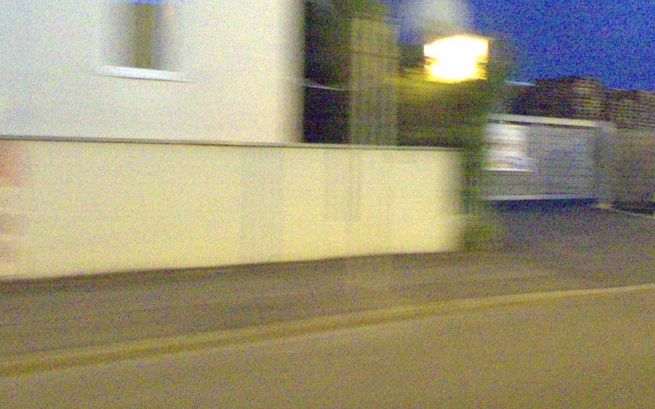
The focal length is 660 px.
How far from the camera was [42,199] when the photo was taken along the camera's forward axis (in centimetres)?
756

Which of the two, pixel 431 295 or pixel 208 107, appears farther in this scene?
pixel 208 107

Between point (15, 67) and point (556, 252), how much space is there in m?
8.70

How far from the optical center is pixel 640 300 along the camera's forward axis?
7.93m

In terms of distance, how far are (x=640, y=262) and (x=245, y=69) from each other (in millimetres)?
7193

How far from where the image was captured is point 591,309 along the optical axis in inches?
293

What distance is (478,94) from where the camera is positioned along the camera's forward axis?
10101 mm

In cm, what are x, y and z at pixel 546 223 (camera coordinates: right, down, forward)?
(497, 41, 1465)

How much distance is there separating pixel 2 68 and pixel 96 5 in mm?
1525

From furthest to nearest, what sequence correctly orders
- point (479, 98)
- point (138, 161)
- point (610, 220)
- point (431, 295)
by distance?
point (610, 220), point (479, 98), point (138, 161), point (431, 295)

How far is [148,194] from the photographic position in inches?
320

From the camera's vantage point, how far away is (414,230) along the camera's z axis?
9953 millimetres

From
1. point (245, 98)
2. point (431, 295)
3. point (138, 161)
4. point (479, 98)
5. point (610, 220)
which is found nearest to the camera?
point (431, 295)

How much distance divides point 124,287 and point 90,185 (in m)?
1.16

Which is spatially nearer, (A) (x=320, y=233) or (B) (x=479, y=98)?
(A) (x=320, y=233)

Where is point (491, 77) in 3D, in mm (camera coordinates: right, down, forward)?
(2594, -1923, 10180)

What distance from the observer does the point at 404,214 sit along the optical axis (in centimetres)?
988

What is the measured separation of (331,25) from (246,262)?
502cm

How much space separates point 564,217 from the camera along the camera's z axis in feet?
51.1

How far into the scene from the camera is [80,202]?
7.76 metres

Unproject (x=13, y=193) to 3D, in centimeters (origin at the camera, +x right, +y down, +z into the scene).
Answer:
(-330, -12, 744)

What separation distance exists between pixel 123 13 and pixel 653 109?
79.0 feet

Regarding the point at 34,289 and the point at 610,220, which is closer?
the point at 34,289
